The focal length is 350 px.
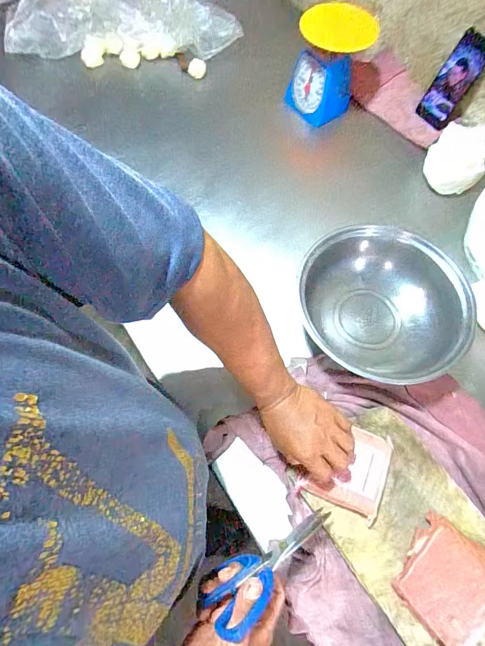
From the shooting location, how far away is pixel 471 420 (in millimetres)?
543

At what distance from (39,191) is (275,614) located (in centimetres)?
47.0

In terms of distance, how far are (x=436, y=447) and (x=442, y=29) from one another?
85.0 cm

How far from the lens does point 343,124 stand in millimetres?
830

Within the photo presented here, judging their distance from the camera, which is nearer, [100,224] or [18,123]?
[18,123]

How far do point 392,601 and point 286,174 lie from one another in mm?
897

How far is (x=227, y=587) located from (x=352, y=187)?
0.848 m

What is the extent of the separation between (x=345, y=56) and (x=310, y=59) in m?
0.072

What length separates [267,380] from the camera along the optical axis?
16.28 inches

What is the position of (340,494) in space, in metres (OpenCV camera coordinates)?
(0.134, 0.233, 0.463)

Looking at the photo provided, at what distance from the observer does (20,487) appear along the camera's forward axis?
164mm

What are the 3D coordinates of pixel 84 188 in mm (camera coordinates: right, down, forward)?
(-94, -81, 211)

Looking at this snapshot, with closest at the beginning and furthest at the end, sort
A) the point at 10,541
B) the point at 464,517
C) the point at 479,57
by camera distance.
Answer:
the point at 10,541 < the point at 464,517 < the point at 479,57

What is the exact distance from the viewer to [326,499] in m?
0.468

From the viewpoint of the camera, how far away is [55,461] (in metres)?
0.182

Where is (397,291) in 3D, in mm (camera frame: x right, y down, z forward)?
(278, -56, 614)

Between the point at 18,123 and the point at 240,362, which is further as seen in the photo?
the point at 240,362

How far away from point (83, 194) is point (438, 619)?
1.839ft

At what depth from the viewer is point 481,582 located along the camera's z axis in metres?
0.402

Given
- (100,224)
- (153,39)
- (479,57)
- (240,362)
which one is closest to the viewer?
(100,224)

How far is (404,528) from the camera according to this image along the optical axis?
1.522 feet

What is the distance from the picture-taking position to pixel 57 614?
0.193 metres

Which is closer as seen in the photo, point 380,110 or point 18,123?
point 18,123
